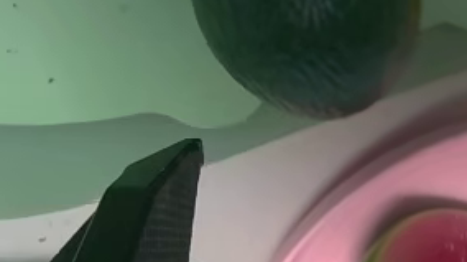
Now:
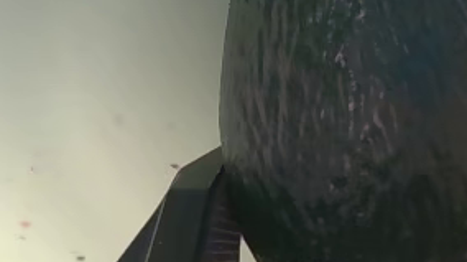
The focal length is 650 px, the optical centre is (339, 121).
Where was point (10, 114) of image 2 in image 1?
out of view
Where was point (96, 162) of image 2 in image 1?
[61, 1]
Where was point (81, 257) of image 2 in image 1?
[50, 80]
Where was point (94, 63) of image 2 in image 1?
out of view
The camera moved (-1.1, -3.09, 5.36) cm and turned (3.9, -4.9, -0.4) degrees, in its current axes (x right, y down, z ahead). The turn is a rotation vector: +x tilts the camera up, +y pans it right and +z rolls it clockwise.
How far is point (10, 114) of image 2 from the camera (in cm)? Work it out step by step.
Match in image 1: out of view, so can't triangulate
Estimated depth ≈ 13.2 cm
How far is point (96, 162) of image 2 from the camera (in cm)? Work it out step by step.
Match in image 1: (61, 1)
Lens distortion: small
Without the rotation = (61, 1) rotated by (-3.9, 4.9, 0.4) degrees = (128, 48)
Shift in y = 48 - 162 = -114 px
Pixels from centre = 48 - 121 = -73 px
Depth = (focal length · move down - pixels from centre · move ahead) / shift = (650 · (-3.09) - (-73) · 5.36) / (-114) = (-2008.5 - (-391.28)) / (-114) = -1617.22 / (-114) = 14.2 cm
